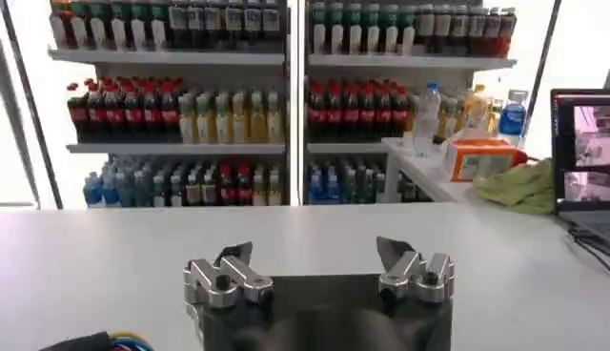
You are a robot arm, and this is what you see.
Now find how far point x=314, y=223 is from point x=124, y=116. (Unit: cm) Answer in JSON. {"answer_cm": 108}
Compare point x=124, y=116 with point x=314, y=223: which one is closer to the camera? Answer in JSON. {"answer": "point x=314, y=223"}
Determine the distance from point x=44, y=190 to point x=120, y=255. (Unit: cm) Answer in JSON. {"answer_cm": 208}
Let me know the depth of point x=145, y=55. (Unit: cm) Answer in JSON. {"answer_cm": 120}
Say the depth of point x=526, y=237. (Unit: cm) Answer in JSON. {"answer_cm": 54}
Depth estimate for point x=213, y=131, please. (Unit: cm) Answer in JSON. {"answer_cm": 132}
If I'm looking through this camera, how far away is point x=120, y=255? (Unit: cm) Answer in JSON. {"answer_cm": 46}
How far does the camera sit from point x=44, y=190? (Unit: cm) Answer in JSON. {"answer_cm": 199}
